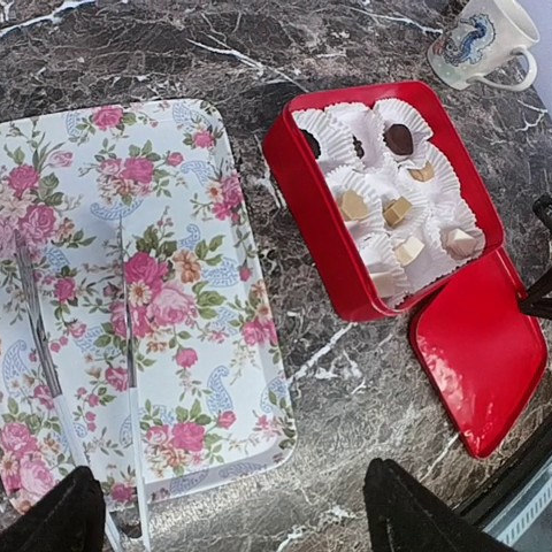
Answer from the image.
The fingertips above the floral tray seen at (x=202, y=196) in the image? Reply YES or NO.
NO.

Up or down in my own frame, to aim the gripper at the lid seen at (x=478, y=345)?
The gripper should go down.

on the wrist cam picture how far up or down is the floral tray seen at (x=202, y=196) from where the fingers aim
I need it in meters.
That's 0.022 meters up, gripper frame.

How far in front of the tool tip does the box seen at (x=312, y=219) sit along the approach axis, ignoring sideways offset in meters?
About 0.229 meters.

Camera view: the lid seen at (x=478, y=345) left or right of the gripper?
Looks like right.

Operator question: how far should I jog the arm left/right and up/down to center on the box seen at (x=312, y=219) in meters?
About 0.062 meters right and 0.007 meters up.

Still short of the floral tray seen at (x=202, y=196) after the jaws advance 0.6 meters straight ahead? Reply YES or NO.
NO

